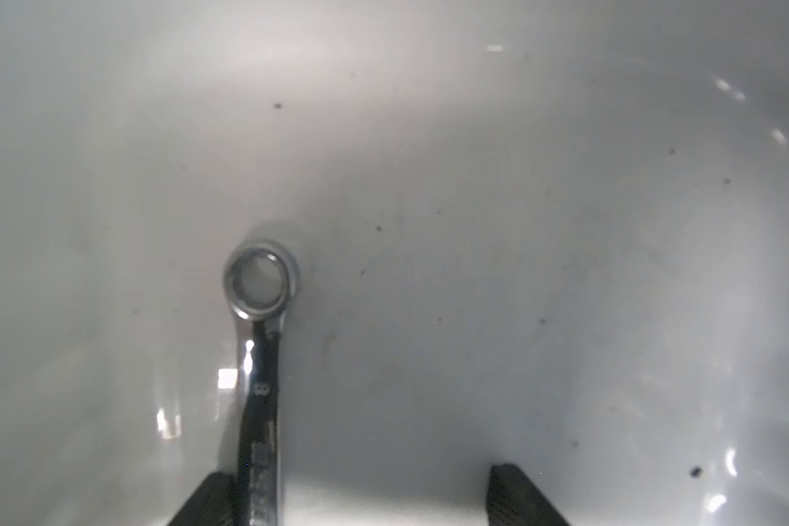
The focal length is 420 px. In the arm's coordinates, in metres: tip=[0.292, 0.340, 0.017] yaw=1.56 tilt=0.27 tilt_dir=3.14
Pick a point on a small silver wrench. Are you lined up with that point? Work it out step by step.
Small silver wrench: at (259, 408)
Going straight down, the gripper lands at: (353, 478)
Error right in the picture ≈ -0.020 m
Error up in the picture ≈ 0.018 m
Picture right, in the arm's axes = (cos(yaw), sin(yaw)) = (cos(1.56), sin(1.56)) = (0.011, 1.000)
Picture up, in the arm's axes = (-sin(yaw), cos(yaw)) = (-1.000, 0.011)
Move = error right × picture right + error up × picture up = -0.020 × (0.011, 1.000) + 0.018 × (-1.000, 0.011) = (-0.018, -0.020) m
Target = tip + move = (0.292, 0.340) + (-0.018, -0.020) = (0.274, 0.320) m
Length of the move = √((-0.018)² + (-0.020)²) = 0.027 m
Lined up (within 0.02 m)? 0.027 ≥ 0.02, so no
